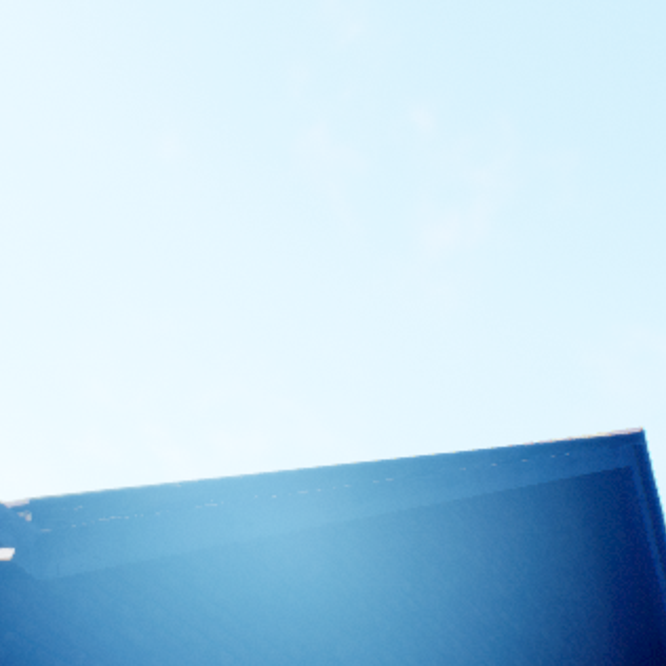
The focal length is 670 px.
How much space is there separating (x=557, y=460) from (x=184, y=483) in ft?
13.8

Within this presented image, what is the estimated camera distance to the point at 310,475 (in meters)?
3.67

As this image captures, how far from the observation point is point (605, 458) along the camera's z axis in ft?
23.2

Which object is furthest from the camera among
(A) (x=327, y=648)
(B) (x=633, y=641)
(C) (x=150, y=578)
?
(B) (x=633, y=641)

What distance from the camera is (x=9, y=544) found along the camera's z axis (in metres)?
2.17

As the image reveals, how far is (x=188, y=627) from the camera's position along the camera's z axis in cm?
348

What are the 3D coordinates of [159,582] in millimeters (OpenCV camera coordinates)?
(-942, 1370, 3412)

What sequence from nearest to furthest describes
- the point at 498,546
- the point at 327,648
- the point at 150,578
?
the point at 150,578 → the point at 327,648 → the point at 498,546

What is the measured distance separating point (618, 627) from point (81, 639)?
6763 mm

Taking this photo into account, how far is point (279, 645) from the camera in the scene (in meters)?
3.94

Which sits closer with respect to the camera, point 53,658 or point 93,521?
point 93,521

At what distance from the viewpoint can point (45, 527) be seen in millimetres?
2418

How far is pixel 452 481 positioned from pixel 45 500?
316 cm

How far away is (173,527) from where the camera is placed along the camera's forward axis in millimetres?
2984

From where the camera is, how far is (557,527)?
23.5 feet

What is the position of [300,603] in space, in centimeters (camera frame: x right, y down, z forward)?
(-21, 177, 417)

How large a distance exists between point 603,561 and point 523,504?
1850 millimetres

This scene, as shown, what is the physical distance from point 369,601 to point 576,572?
3478 mm

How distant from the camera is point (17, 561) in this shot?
2.37 meters

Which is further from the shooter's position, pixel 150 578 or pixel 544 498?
pixel 544 498

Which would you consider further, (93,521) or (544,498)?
(544,498)

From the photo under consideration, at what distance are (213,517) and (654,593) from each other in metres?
6.12

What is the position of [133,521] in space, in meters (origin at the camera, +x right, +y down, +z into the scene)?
(-0.89, 0.85, 2.83)
